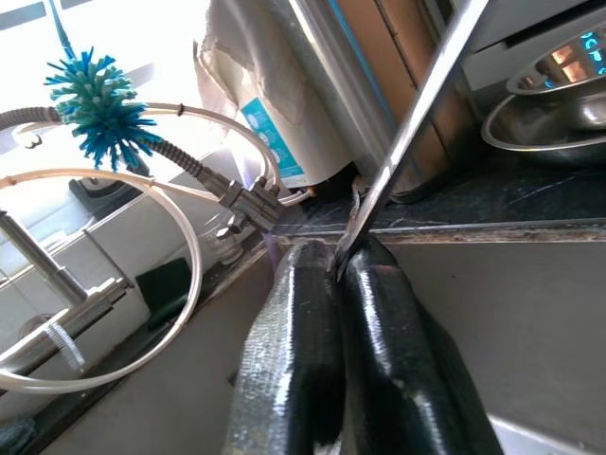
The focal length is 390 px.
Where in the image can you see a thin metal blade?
(406, 123)

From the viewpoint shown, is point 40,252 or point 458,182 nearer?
point 458,182

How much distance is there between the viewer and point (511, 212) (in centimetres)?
24.7

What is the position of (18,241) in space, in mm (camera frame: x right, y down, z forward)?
(-271, 12, 352)

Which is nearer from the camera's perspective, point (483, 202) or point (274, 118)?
point (483, 202)

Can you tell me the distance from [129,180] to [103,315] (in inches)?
5.84

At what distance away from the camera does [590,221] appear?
0.672 feet

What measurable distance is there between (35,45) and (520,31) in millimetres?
613

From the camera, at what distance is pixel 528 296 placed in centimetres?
25.4

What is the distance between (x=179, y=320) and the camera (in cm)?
40.5

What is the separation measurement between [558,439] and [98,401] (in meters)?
0.419

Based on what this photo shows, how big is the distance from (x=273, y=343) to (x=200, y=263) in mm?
401

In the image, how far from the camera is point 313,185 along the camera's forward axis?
0.469m

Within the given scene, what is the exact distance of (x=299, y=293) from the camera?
0.223 ft

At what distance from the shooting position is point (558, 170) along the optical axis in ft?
0.819

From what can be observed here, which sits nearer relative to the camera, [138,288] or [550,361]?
[550,361]

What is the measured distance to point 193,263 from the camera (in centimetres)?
44.3

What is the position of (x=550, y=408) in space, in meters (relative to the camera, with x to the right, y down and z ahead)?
(0.200, 0.148, 0.309)
